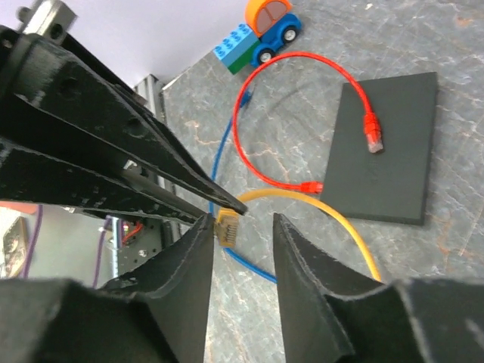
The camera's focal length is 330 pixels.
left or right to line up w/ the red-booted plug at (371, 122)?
right
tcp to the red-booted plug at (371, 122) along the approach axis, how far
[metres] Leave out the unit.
0.181
